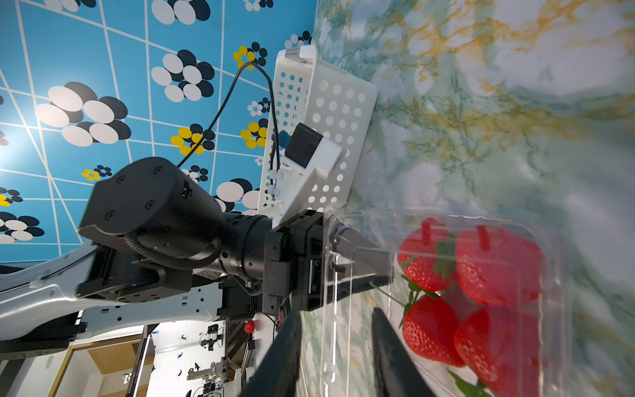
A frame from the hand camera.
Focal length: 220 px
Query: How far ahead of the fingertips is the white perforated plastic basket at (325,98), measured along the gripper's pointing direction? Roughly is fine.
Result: About 7 in, forward only.
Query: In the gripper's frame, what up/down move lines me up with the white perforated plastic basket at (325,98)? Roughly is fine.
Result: It's 3 in up in the gripper's frame.
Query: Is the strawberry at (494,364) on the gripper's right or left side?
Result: Right, I think.
